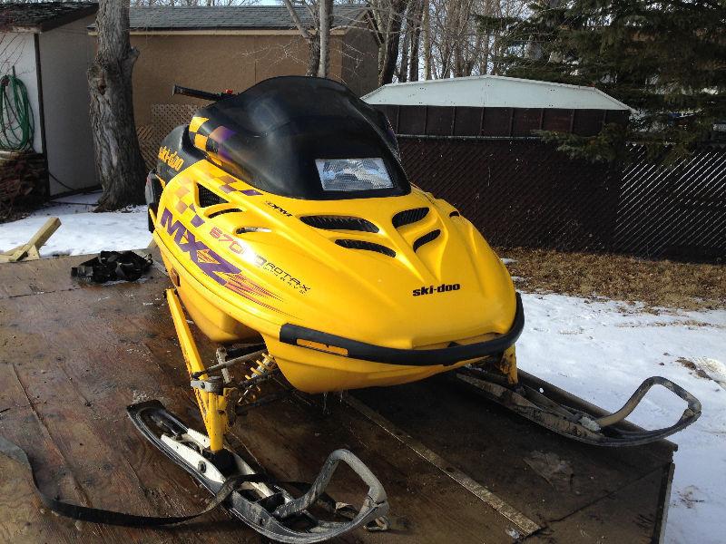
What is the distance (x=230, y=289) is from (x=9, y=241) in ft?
21.8

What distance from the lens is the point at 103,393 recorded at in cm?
288

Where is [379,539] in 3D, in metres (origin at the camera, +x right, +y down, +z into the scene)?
(0.05, 0.85, 2.00)

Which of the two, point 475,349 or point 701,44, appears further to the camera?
point 701,44

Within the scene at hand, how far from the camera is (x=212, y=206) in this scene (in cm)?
257

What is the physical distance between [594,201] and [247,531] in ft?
21.4

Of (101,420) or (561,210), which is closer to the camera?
(101,420)

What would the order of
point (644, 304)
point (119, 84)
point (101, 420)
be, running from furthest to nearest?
point (119, 84) > point (644, 304) > point (101, 420)

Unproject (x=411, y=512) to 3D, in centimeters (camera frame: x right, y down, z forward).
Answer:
(16, 81, 214)

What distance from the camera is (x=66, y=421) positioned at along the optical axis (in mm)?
2623

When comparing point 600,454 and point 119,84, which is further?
point 119,84

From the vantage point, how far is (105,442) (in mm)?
2488

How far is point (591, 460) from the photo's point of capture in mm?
2516

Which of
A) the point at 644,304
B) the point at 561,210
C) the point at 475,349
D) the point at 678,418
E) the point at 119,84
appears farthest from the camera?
the point at 119,84

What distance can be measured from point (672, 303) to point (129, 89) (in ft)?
26.0

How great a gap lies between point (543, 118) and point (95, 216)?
6.36m

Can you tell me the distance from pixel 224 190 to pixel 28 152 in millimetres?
9119

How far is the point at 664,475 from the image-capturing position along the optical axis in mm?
2416

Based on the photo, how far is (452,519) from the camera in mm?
2105

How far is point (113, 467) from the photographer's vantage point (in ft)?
7.64

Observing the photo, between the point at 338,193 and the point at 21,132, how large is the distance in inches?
385

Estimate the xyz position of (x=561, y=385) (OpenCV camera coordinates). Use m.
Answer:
(1.27, 0.73, 4.05)

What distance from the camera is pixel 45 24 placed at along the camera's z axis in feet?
32.7
